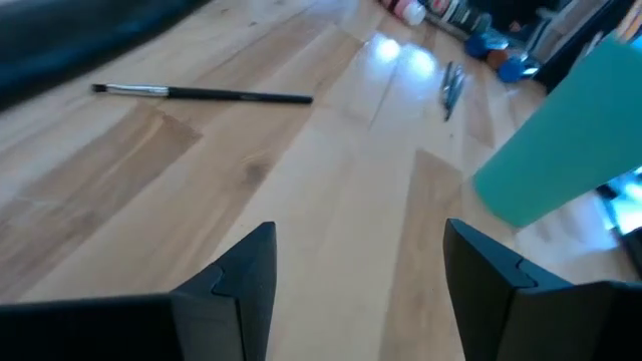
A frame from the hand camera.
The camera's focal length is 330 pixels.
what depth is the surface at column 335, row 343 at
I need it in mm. 141 mm.
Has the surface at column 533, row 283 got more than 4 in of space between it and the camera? Nope.
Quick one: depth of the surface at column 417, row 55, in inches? 16.7 in.
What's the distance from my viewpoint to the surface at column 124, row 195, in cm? 14.5 cm.
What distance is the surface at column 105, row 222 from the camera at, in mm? 134 mm.
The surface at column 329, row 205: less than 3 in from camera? Nope.
